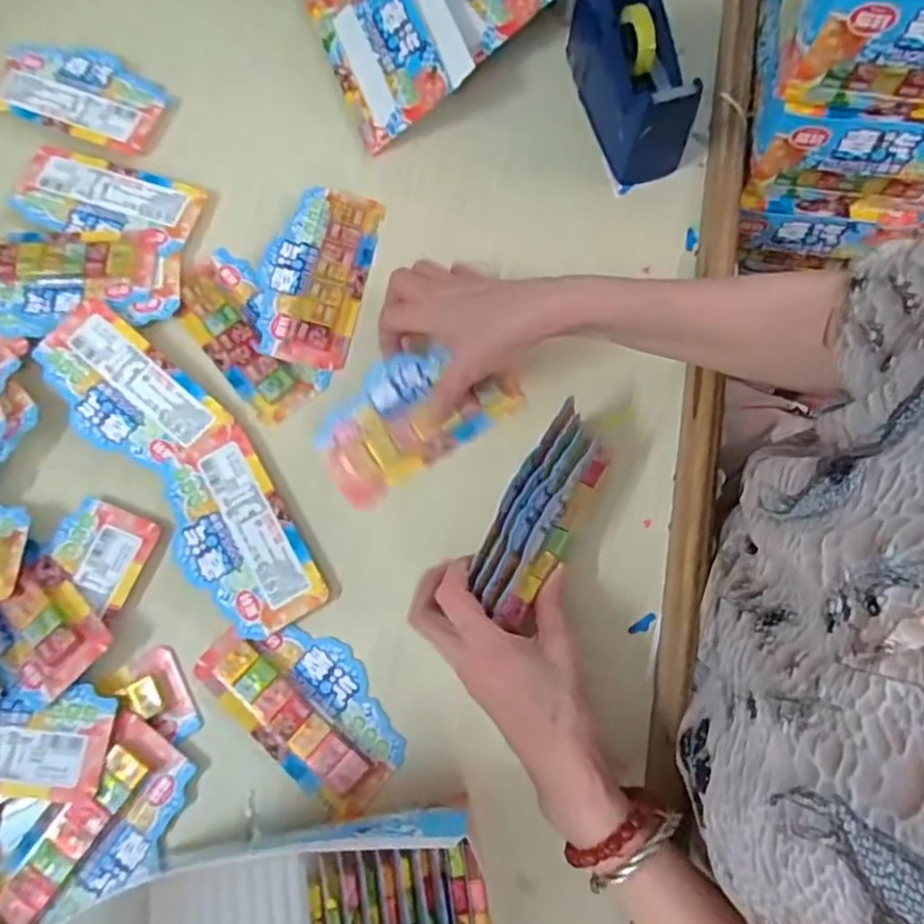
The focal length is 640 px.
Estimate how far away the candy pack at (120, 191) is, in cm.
50.8
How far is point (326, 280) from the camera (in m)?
0.487
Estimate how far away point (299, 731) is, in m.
0.419
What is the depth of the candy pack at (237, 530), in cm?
44.9
